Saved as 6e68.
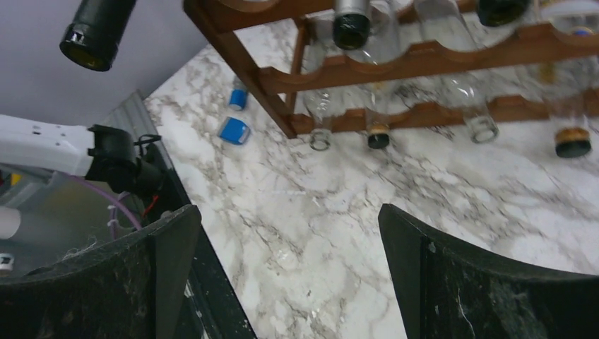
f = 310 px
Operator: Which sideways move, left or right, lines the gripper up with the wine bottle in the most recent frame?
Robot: Right
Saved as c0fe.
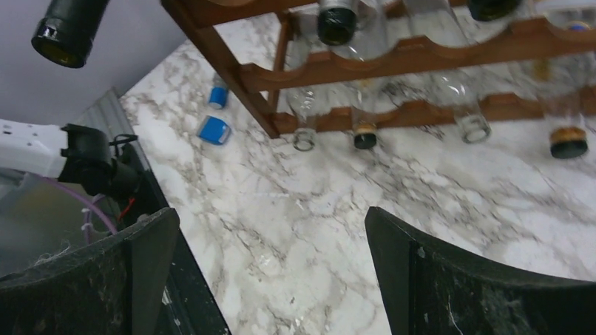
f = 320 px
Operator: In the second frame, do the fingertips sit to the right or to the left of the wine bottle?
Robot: Left
